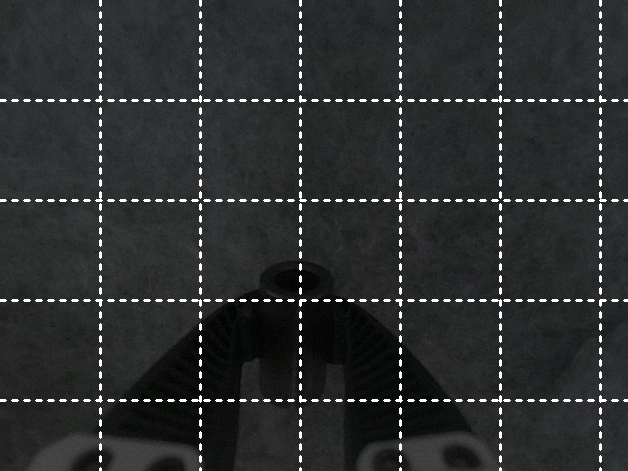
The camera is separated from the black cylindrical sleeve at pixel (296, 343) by 11cm.
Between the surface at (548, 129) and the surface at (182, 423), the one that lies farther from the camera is the surface at (548, 129).
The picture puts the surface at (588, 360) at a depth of 13cm.
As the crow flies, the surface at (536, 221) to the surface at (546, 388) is 5cm.
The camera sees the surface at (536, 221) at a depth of 13cm.
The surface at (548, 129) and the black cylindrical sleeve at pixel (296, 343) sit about 9cm from each other.
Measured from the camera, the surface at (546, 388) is 14cm away.
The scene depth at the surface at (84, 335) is 15cm.
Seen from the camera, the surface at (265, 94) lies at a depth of 13cm.
